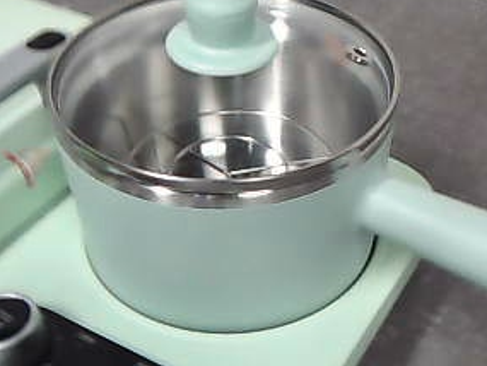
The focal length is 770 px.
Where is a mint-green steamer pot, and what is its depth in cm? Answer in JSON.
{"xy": [222, 112], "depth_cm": 40.2}
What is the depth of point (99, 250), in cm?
36.2
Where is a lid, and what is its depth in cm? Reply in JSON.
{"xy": [176, 113], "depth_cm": 40.1}
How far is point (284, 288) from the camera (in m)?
0.347
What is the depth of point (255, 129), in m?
0.406
